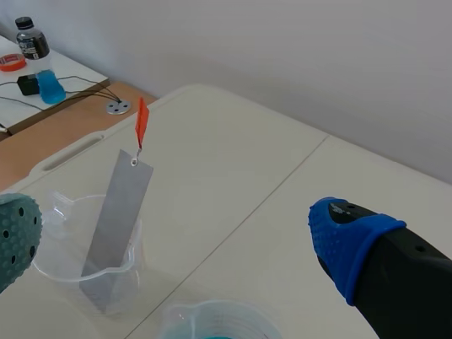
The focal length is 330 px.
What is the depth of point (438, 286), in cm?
6.6
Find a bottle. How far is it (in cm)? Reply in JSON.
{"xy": [30, 40], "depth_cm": 82.1}
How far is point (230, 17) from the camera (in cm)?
64.7
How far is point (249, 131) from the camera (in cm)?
50.8
